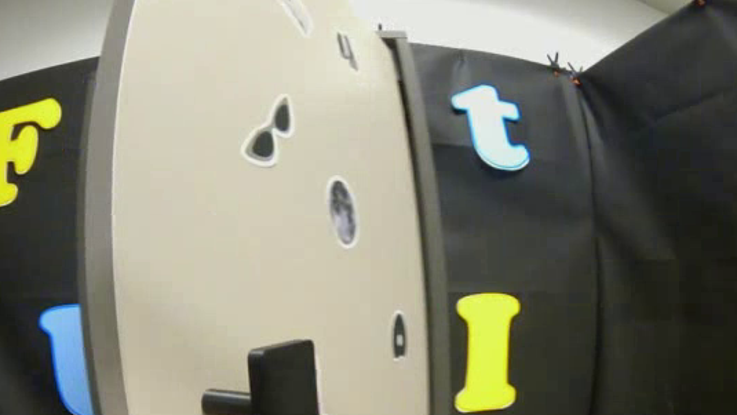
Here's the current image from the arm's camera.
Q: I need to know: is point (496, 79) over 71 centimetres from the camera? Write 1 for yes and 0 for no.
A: 1
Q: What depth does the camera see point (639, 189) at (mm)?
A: 921 millimetres
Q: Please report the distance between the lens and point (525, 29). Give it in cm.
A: 117.6 centimetres
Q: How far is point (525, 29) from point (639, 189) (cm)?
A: 61.3 centimetres
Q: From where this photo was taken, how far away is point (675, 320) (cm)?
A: 76.9 centimetres
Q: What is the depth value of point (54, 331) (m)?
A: 0.662 metres
